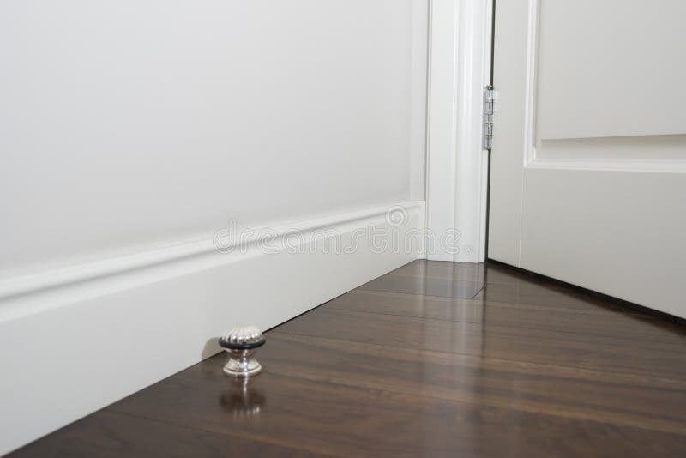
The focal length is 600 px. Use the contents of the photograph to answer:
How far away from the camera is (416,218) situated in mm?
1468

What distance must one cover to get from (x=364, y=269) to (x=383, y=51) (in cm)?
46

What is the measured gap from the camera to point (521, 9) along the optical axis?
4.34 ft

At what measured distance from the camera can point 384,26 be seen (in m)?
1.27

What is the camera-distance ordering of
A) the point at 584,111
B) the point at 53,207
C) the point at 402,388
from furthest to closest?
the point at 584,111 > the point at 402,388 > the point at 53,207

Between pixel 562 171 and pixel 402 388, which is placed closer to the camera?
pixel 402 388

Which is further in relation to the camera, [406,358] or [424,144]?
[424,144]

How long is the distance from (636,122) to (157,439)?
2.92 feet

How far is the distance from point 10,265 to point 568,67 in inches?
41.3

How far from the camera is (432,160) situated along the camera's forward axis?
1459mm

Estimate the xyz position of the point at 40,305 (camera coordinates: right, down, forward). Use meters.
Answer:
(-0.26, 0.07, 0.53)

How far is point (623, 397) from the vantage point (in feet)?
2.02

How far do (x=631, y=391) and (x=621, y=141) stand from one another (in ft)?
1.87

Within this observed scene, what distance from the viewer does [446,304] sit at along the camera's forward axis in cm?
104

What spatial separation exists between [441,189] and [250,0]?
778mm

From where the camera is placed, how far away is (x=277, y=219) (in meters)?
0.89

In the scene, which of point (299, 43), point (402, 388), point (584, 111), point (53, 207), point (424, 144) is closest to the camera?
point (53, 207)

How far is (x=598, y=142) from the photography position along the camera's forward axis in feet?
3.68

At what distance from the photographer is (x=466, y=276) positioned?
4.23ft

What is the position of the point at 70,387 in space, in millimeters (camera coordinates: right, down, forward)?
(-249, 145, 553)

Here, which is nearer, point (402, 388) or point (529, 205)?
point (402, 388)

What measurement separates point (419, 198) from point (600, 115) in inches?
19.7

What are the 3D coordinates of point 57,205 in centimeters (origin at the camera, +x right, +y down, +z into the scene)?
(-26, -2, 55)
